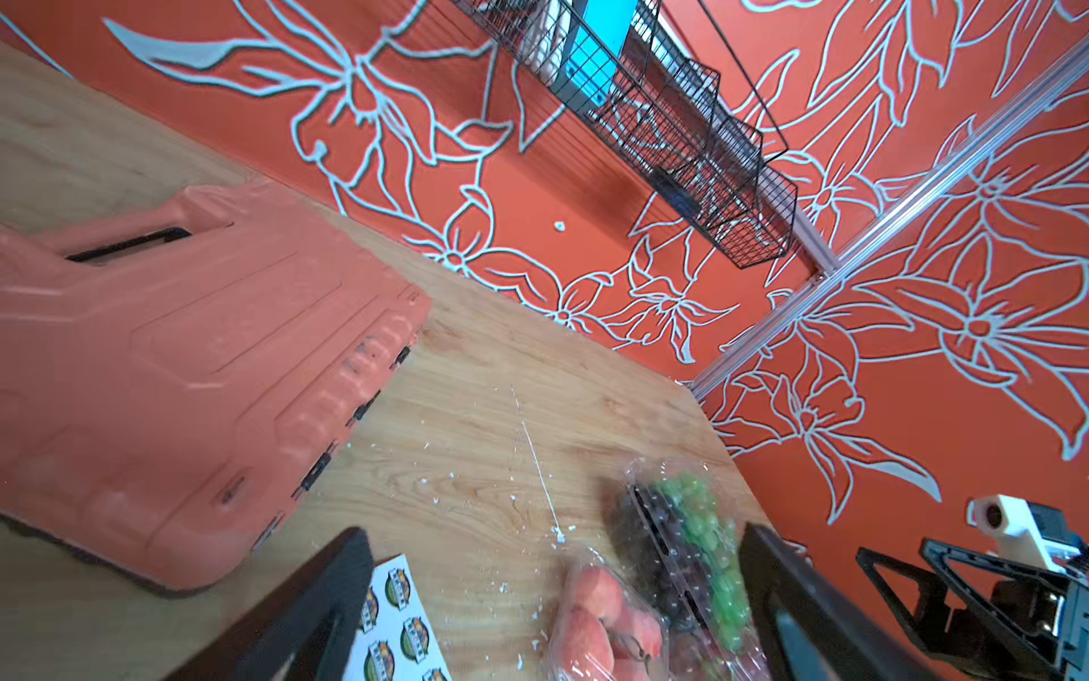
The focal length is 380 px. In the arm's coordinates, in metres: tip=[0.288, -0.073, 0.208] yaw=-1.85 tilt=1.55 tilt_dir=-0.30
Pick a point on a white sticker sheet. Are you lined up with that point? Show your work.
White sticker sheet: at (401, 625)
Where the gripper would land if it went straight down: below the picture
Gap right in the picture ≈ 0.028 m
Gap up in the picture ≈ 0.064 m
Picture right, in the arm's axes = (cos(yaw), sin(yaw)) = (cos(-1.85), sin(-1.85)) = (-0.276, -0.961)
Picture up, in the arm's axes = (-sin(yaw), cos(yaw)) = (0.961, -0.276)
Move = gap right × picture right + gap up × picture up = 0.028 × (-0.276, -0.961) + 0.064 × (0.961, -0.276) = (0.054, -0.045) m
Target = tip + move = (0.288, -0.073) + (0.054, -0.045) = (0.342, -0.118) m
Length of the move = √(0.054² + (-0.045)²) = 0.070 m
Lined up (within 0.02 m)? 0.070 ≥ 0.02, so no
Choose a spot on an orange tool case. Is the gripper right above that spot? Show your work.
Orange tool case: at (177, 364)
Where the gripper would land if it went straight down: below the picture
Gap right in the picture ≈ -0.144 m
Gap up in the picture ≈ 0.106 m
Picture right, in the arm's axes = (cos(yaw), sin(yaw)) = (cos(-1.85), sin(-1.85)) = (-0.276, -0.961)
Picture up, in the arm's axes = (-sin(yaw), cos(yaw)) = (0.961, -0.276)
Move = gap right × picture right + gap up × picture up = -0.144 × (-0.276, -0.961) + 0.106 × (0.961, -0.276) = (0.142, 0.109) m
Target = tip + move = (0.288, -0.073) + (0.142, 0.109) = (0.430, 0.036) m
Length of the move = √(0.142² + 0.109²) = 0.179 m
Lined up (within 0.02 m)? 0.179 ≥ 0.02, so no
